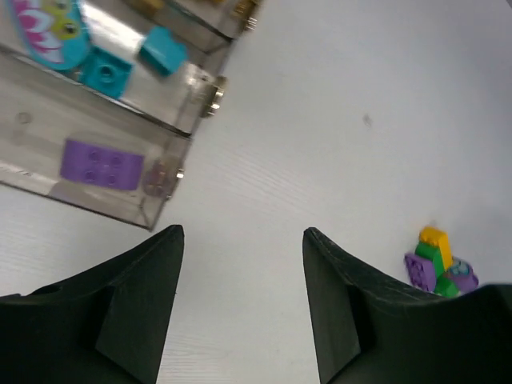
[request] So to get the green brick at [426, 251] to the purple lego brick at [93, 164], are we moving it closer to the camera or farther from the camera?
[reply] Closer
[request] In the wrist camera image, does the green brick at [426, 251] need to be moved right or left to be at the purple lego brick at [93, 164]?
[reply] Left
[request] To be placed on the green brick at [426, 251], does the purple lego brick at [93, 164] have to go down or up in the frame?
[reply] Down
